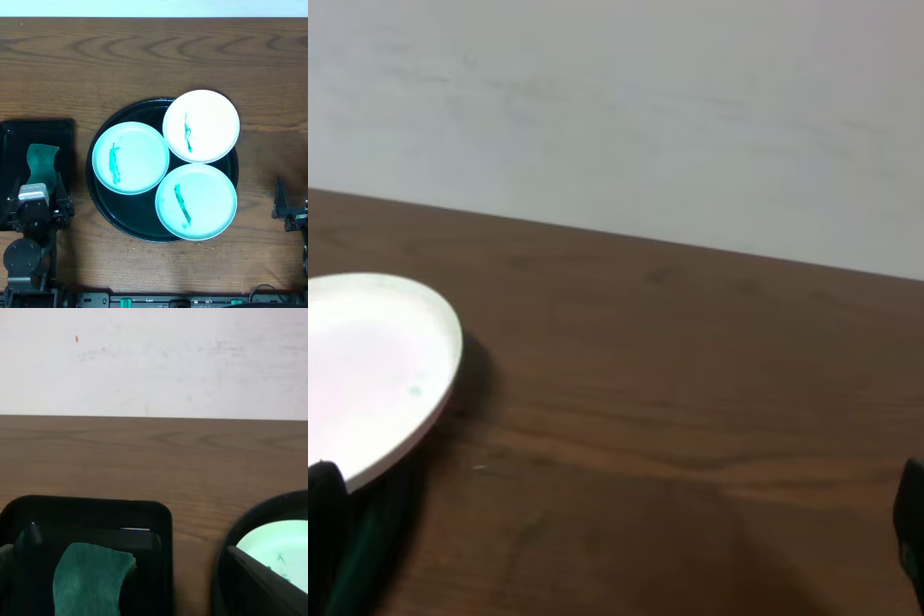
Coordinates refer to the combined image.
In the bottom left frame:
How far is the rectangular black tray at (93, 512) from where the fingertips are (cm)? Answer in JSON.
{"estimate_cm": 23.6}

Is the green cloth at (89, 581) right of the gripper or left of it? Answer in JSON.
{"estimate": "left"}

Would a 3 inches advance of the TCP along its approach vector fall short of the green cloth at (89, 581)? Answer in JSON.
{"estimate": true}

